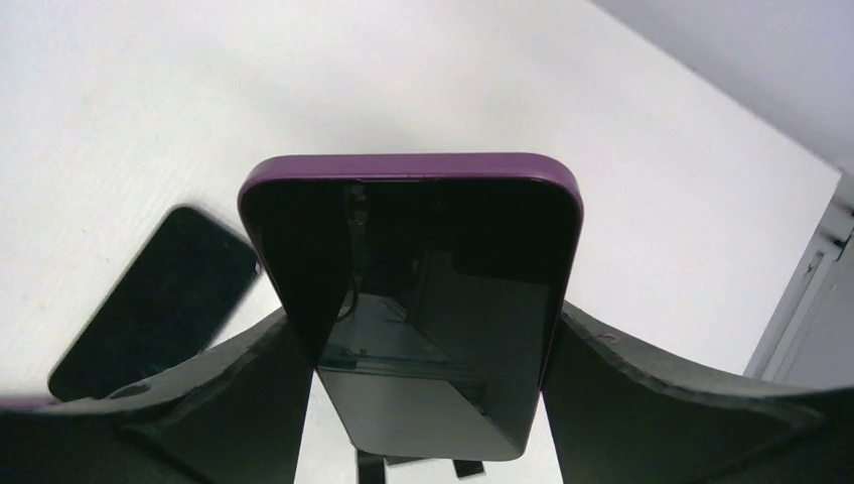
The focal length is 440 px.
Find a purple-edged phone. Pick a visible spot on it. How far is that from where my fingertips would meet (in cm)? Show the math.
Where the fingertips would meet: at (423, 298), depth ≈ 14.9 cm
Purple-edged phone: at (416, 244), depth ≈ 9.4 cm
Ahead = object depth − fingertip depth = 9.4 − 14.9 = -5.5 cm
Right of the fingertips ≈ -0.1 cm
Down from the fingertips ≈ -1.8 cm
Straight-line distance = √(ahead² + right² + down²) = √((-5.5)² + (-0.1)² + (-1.8)²) = 5.8 cm
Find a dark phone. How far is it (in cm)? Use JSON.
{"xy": [161, 317], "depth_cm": 28.3}
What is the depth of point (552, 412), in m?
0.129
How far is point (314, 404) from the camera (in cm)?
29.6
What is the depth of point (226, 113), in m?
0.295
